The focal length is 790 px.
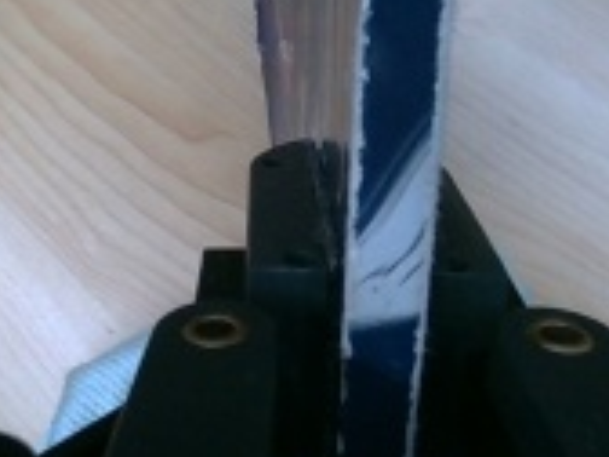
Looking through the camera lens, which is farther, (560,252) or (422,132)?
(560,252)

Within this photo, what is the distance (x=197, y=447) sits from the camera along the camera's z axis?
0.060 m

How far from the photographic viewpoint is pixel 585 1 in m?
0.302

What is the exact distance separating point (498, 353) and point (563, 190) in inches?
9.28

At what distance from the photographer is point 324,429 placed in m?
0.082

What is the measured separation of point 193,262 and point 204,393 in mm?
247

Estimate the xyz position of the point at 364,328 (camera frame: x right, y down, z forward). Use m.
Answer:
(0.005, 0.008, 0.068)

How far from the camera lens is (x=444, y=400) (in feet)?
0.269

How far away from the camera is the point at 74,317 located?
1.035ft

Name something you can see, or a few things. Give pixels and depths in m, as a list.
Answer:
- booklet [378,23]: 0.057 m

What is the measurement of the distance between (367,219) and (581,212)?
0.249 meters

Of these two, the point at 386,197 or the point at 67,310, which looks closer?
the point at 386,197

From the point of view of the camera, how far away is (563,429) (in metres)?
0.063

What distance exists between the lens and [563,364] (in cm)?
7.1

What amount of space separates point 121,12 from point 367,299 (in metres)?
0.291

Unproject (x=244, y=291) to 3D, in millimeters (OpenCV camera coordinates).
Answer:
(-7, 7, 91)

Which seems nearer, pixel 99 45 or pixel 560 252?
pixel 560 252

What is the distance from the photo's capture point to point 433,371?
8.1cm
